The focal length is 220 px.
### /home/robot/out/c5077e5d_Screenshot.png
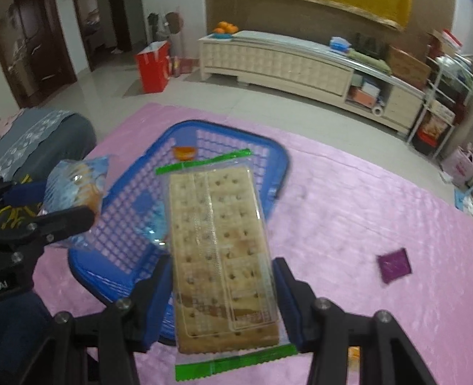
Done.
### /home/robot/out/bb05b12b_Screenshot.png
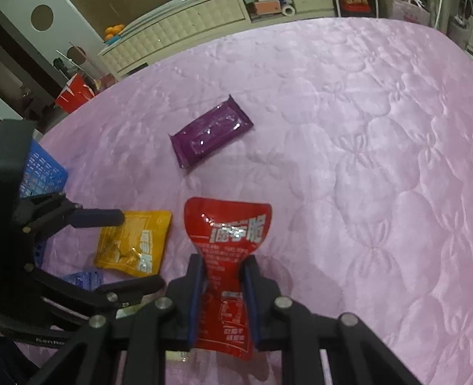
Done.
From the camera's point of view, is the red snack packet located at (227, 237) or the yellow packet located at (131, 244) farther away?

yellow packet

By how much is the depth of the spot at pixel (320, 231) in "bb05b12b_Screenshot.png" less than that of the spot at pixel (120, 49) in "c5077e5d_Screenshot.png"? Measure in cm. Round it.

253

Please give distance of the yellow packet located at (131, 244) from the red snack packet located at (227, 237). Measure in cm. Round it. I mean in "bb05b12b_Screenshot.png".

10

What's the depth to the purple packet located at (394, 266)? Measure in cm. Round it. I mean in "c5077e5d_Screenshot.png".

30

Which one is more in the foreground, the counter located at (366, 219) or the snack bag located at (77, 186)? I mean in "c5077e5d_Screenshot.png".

snack bag

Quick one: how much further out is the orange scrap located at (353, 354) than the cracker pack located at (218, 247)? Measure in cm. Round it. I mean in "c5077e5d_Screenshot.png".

9

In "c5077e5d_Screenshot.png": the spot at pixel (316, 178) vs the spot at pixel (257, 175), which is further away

spot at pixel (316, 178)

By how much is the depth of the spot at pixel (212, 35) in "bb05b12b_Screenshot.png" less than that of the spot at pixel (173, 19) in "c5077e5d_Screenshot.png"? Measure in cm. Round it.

28

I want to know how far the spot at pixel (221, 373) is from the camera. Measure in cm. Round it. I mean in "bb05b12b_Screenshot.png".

11

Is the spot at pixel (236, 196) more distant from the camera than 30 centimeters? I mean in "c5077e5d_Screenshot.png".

No

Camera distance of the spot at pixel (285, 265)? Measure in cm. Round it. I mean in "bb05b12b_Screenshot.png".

14

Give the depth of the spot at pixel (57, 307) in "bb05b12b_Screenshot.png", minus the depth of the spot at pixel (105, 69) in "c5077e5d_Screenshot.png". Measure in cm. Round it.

-203

